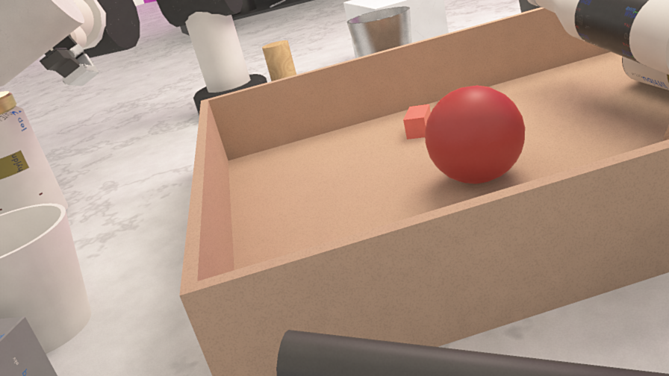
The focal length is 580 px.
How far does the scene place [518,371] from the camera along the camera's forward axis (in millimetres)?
199

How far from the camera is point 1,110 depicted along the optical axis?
1.825 ft

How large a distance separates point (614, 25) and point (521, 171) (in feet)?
0.46

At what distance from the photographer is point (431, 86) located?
667 mm

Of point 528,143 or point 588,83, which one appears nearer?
point 528,143

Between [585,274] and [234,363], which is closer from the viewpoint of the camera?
[234,363]

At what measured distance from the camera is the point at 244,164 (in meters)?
0.63

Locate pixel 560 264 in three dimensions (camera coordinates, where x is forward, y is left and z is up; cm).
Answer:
(30.2, -11.8, -4.0)

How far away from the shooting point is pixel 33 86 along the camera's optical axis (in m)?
1.68

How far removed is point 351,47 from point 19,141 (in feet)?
2.22

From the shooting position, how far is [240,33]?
1.69 metres

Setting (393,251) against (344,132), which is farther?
(344,132)

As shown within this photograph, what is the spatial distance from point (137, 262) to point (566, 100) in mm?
437

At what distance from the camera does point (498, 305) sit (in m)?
0.30

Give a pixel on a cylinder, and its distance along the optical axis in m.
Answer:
(278, 60), 0.896 m

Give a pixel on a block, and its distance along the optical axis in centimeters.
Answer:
(416,121), 57.4 centimeters

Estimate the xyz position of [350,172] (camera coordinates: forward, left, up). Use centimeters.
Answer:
(54.1, -1.5, 1.4)

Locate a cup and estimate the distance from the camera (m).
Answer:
(42, 274), 0.367 m

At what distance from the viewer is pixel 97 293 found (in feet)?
1.47

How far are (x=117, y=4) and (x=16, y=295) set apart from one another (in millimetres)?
443
